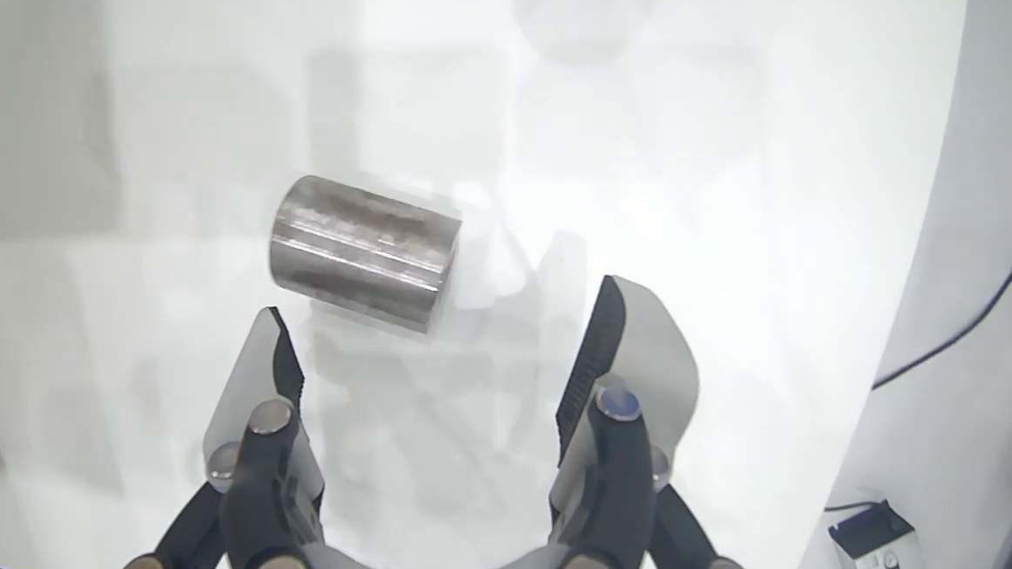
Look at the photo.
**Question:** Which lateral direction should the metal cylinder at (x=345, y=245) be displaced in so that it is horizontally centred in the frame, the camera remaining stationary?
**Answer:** Right

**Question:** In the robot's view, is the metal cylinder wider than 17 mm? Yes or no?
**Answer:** Yes

